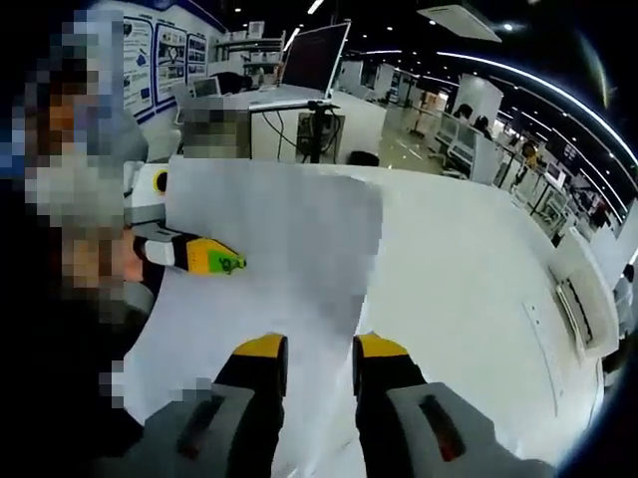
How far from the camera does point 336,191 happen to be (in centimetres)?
14.1

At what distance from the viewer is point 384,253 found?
11.64 inches

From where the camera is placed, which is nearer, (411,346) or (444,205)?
(411,346)

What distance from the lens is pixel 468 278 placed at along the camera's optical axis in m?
0.278

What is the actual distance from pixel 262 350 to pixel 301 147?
6.397ft

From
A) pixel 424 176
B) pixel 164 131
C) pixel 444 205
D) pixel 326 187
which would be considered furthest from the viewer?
pixel 164 131

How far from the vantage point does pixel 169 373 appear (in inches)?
5.50

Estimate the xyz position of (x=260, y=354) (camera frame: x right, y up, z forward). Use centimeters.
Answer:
(-2.8, -5.3, 8.7)

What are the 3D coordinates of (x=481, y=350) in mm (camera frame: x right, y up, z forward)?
(217, -145, 189)

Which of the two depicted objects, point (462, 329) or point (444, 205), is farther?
point (444, 205)

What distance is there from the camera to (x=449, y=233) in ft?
1.158

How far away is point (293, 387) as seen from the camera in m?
0.159

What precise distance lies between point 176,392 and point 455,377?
299 millimetres

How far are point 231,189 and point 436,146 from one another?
4246 mm

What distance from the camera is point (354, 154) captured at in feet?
6.233

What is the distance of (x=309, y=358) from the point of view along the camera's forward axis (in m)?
0.174

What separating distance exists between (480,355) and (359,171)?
1.464 ft

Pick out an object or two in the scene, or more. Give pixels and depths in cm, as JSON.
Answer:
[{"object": "smooth white table", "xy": [468, 299], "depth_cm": 24.8}]
